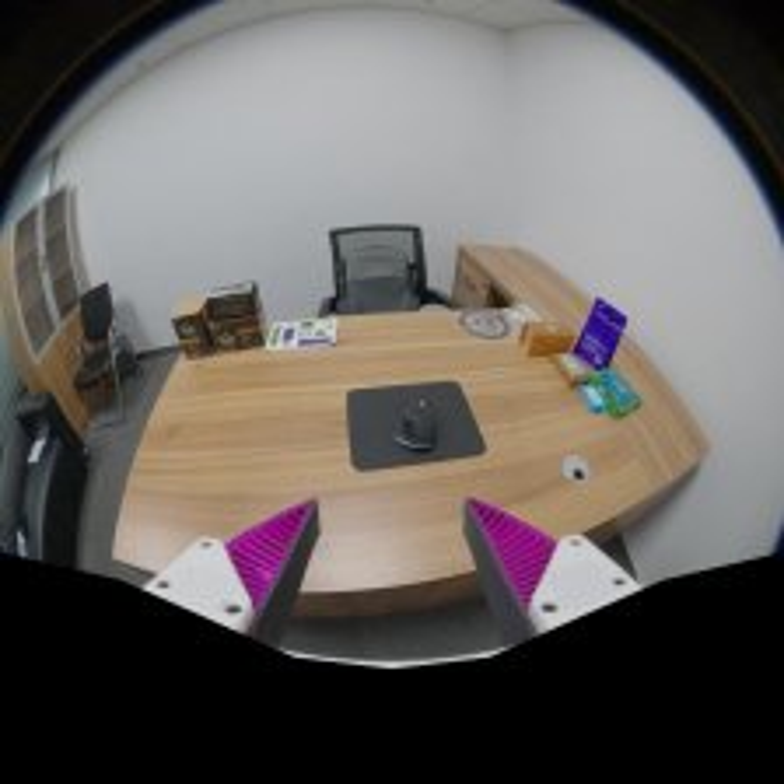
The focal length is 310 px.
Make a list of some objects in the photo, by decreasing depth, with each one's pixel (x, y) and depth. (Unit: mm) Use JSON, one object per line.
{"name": "wooden cabinet", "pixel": [470, 288], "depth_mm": 1483}
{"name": "black mesh office chair", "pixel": [376, 267], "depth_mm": 1204}
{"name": "white printed paper", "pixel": [519, 313], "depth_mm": 966}
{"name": "brown cardboard box", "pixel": [537, 337], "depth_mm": 753}
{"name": "brown cardboard box", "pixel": [239, 334], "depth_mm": 739}
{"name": "blue packet", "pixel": [600, 334], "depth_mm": 725}
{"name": "brown cardboard box", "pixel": [229, 302], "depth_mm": 682}
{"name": "brown cardboard box", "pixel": [190, 316], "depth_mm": 654}
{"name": "blue packet", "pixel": [593, 397], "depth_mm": 654}
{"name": "green packet", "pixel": [617, 393], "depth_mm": 646}
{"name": "black mouse pad", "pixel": [372, 411], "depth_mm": 630}
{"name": "black computer mouse", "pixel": [418, 428], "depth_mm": 567}

